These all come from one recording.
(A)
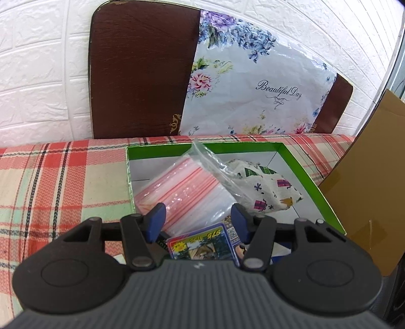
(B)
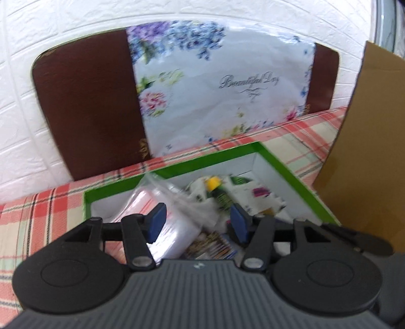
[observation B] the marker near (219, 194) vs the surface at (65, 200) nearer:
marker near (219, 194)
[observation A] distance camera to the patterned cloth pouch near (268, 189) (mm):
245
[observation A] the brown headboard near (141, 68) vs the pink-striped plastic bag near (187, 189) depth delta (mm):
50
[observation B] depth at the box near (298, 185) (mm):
236
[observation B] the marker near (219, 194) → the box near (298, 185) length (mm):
119
